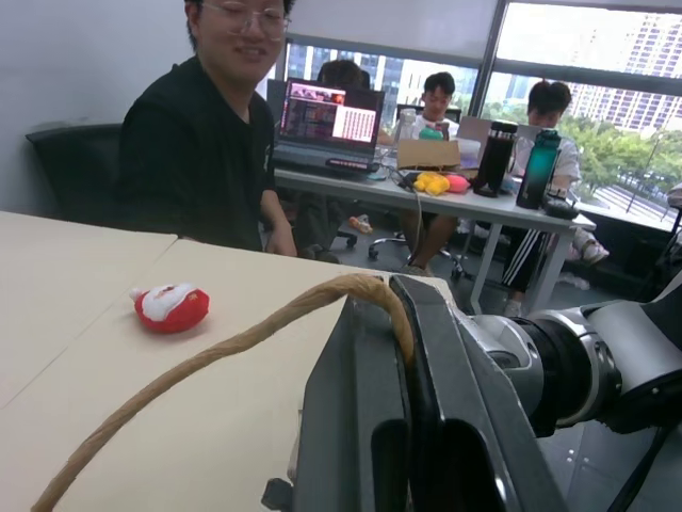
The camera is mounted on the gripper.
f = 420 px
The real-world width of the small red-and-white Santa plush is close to 2 inches.
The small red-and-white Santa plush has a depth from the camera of 19 inches.
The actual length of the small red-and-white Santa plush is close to 3 inches.
